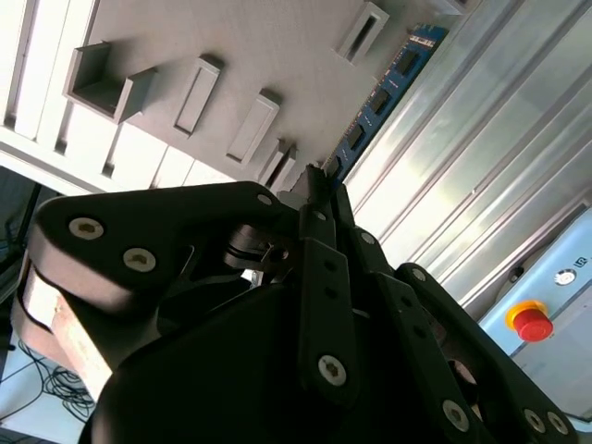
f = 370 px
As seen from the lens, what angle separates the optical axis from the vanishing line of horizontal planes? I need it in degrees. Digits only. 59
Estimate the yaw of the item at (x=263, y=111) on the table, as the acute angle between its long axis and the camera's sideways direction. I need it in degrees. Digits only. 59
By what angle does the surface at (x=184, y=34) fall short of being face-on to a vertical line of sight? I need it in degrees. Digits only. 0
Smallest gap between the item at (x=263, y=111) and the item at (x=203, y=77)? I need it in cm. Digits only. 3
